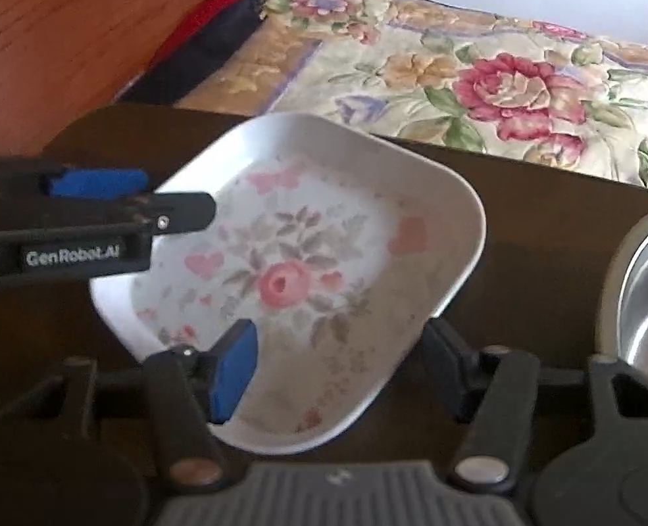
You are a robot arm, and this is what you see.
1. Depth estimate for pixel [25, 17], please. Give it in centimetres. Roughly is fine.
58 centimetres.
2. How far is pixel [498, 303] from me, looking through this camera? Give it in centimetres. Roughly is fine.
I'd estimate 18 centimetres.
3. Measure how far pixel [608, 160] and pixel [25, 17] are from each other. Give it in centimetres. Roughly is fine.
I get 98 centimetres.
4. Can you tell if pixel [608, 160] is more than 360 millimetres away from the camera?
Yes.
